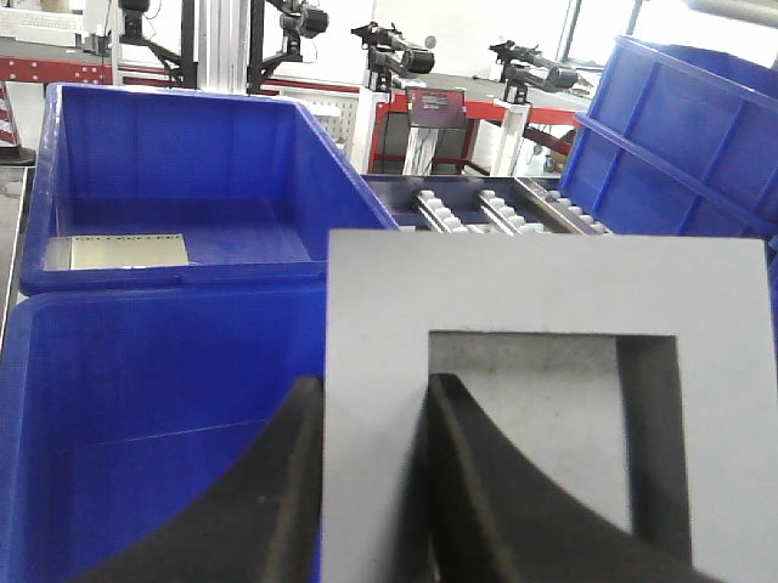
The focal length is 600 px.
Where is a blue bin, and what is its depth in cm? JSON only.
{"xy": [238, 175], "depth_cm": 96.2}
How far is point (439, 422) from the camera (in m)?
0.102
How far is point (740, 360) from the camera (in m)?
0.118
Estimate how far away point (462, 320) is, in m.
0.111
